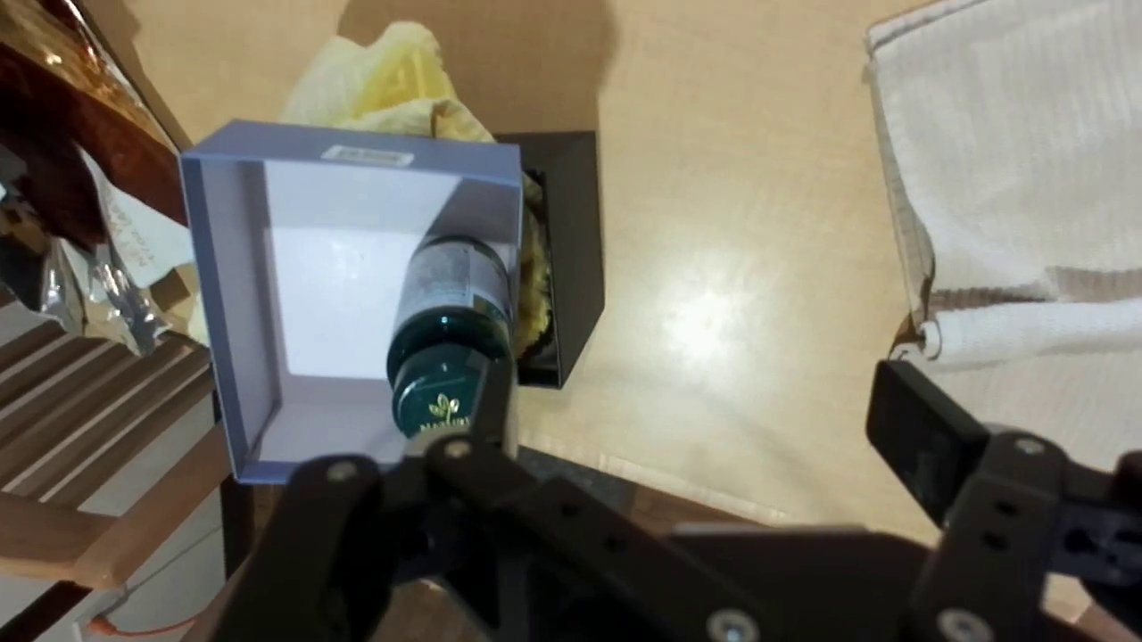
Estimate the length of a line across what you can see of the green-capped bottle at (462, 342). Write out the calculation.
Real size: about 4.3 cm
Edges: (396, 328), (509, 353)
Size in pixels = sqrt((509 - 396)^2 + (353 - 328)^2) = 116 px
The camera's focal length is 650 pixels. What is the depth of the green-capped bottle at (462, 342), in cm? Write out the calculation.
Depth = focal length * real size / size in pixels = 650 * 4.3 / 116 = 24.1 cm
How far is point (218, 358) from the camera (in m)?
0.280
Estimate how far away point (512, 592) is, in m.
0.097
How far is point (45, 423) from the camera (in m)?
0.706
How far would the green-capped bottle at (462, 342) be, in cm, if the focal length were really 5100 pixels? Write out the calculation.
Depth = focal length * real size / size in pixels = 5100 * 4.3 / 116 = 189.1 cm
